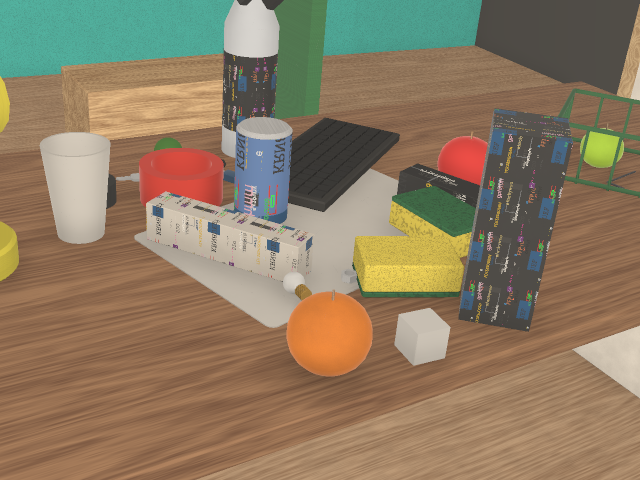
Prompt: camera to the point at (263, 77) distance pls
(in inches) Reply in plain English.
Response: About 44.8 inches from the camera.

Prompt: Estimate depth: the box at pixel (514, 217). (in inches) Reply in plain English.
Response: I'd estimate 31.0 inches.

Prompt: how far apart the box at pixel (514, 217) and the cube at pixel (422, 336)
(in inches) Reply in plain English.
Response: About 5.8 inches, straight-line.

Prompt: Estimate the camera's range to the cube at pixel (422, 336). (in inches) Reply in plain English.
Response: Roughly 30.0 inches.

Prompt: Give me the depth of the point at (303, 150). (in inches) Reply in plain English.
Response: It's about 46.8 inches away.

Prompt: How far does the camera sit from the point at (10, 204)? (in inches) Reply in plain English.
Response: The depth is 39.6 inches.

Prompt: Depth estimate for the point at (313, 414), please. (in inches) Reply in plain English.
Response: Around 27.7 inches.

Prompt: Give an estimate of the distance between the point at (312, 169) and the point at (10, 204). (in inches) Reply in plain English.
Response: 15.4 inches

